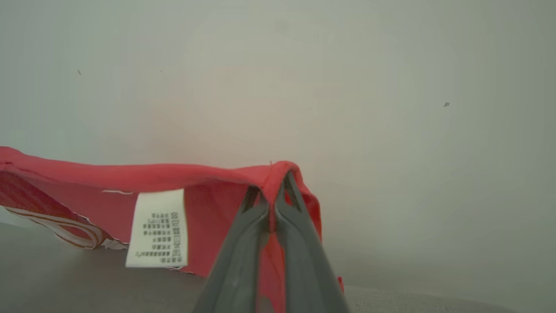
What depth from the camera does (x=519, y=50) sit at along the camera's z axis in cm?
28.0

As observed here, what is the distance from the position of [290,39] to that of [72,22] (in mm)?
338

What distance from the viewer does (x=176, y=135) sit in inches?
16.14

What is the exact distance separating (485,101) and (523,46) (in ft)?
0.243

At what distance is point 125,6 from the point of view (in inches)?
13.31

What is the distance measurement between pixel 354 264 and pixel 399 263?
7.8 cm

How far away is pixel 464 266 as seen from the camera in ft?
1.394

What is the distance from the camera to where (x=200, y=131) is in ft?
1.310

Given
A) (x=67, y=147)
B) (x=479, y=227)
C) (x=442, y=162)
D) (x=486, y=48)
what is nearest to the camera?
(x=486, y=48)

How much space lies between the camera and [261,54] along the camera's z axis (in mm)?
335

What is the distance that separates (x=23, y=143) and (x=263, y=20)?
544 mm

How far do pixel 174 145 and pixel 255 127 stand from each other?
0.485ft

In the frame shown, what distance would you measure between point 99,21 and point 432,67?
474 mm

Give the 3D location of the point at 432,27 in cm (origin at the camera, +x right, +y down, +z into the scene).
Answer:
(18.8, -15.8, 28.8)

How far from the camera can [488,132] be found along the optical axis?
0.326 metres

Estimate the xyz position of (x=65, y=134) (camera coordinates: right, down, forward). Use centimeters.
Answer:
(-39.5, -4.1, 44.9)

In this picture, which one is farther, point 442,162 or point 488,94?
point 442,162

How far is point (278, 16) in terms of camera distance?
312mm

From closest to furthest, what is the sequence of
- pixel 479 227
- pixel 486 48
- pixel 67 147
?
1. pixel 486 48
2. pixel 479 227
3. pixel 67 147

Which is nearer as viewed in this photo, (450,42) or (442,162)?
(450,42)

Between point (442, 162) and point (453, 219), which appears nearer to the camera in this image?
point (442, 162)

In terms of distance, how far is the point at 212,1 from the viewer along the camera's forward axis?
0.317 meters

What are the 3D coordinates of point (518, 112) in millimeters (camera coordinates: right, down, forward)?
(319, -58, 309)
